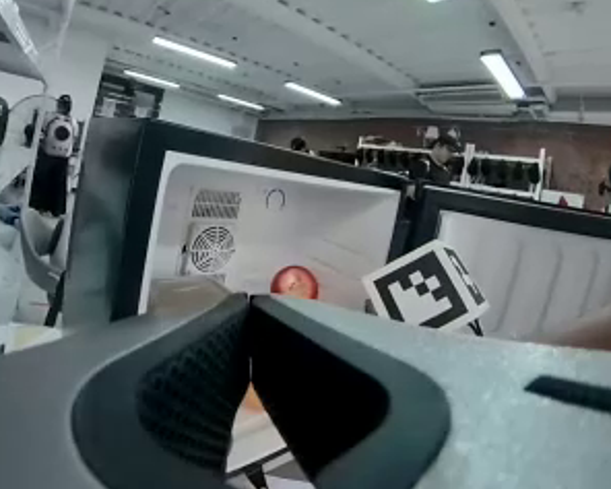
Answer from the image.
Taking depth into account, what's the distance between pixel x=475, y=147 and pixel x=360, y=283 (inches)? About 178.4 inches, straight-line.
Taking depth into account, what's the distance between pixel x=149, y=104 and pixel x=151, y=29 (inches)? About 43.1 inches, straight-line.
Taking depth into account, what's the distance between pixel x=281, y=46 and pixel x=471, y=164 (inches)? About 121.5 inches, straight-line.
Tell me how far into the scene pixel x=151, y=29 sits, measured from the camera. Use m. I'd say 3.111 meters.
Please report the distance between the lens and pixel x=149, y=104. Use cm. About 377.9 centimeters from the camera.
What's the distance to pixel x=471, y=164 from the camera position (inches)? It's 164.4 inches away.
